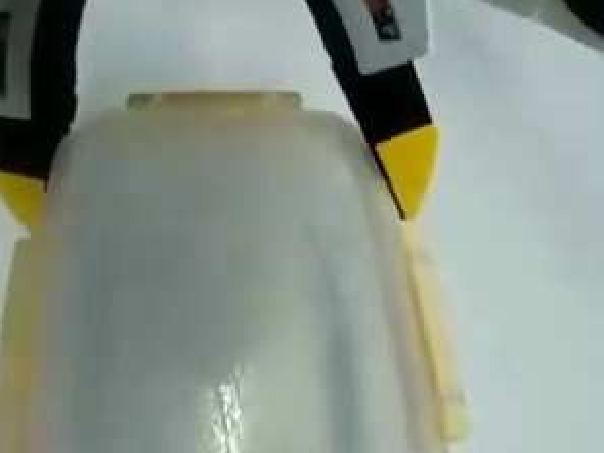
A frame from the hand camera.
Input: Depth of the spot at pixel (324, 124) from the viewer?
(A) 0.395 metres
(B) 0.244 metres
(C) 0.640 metres
(D) 0.151 metres
Output: D
Input: How far does the spot at pixel (13, 308) sit from the spot at pixel (600, 208)?
(A) 0.170 metres
(B) 0.372 metres
Output: B
Input: Identify whichever of the spot at pixel (283, 447) and the spot at pixel (600, 208) lies farther from the camera.
(A) the spot at pixel (283, 447)
(B) the spot at pixel (600, 208)
Output: B
Input: Okay, the spot at pixel (398, 208) versus the spot at pixel (13, 308): which one's closer to the camera?
(A) the spot at pixel (398, 208)
(B) the spot at pixel (13, 308)
Output: B
Input: How far is the spot at pixel (246, 306) away from the spot at pixel (283, 447)?
(A) 0.013 metres
(B) 0.023 metres
(C) 0.040 metres
(D) 0.008 metres
Output: C
Input: Compute the norm of the vector from the spot at pixel (324, 124) to the spot at pixel (328, 249).
(A) 0.075 metres
(B) 0.048 metres
(C) 0.119 metres
Output: B
